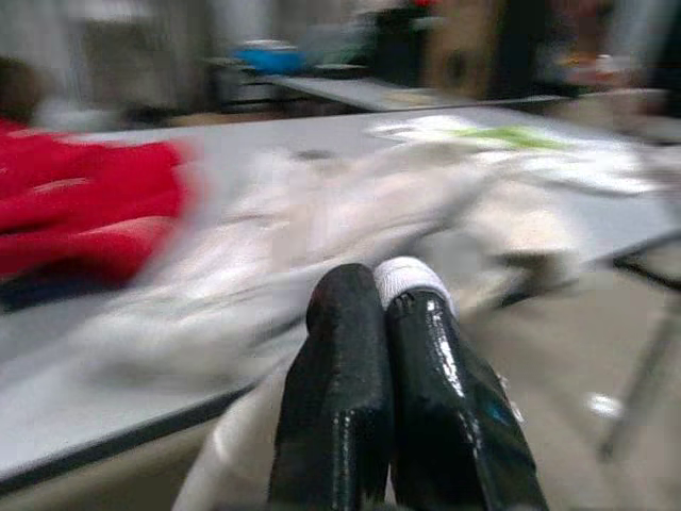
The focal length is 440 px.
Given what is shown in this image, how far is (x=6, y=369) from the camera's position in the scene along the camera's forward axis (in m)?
0.246

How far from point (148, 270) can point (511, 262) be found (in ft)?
0.951

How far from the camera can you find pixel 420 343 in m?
0.067

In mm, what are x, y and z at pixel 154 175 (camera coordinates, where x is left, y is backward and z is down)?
(183, -419, -85)

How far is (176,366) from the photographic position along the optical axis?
23.3cm

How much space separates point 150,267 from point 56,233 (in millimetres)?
95

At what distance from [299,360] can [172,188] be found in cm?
38.7

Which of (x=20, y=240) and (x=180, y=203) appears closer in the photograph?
(x=20, y=240)

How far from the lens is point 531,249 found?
11.93 inches

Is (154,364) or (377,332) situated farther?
(154,364)

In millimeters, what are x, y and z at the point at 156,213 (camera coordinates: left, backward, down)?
(159, -368, -41)

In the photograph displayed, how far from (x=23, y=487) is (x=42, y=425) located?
0.031 metres

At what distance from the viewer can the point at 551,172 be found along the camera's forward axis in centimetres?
63.3

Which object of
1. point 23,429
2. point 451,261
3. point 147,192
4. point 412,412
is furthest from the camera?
point 147,192

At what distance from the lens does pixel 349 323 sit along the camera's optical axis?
7.0 centimetres

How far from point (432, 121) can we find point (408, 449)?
0.951 meters

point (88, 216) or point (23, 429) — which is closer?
point (23, 429)

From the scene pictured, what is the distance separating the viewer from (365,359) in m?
0.063

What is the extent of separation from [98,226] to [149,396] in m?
0.151

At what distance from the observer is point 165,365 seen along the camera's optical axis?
233 millimetres

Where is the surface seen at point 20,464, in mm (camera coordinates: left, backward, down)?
(149, -199, 93)

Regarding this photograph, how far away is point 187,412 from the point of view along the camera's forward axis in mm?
222

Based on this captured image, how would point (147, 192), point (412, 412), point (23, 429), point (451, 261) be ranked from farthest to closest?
point (147, 192) → point (451, 261) → point (23, 429) → point (412, 412)
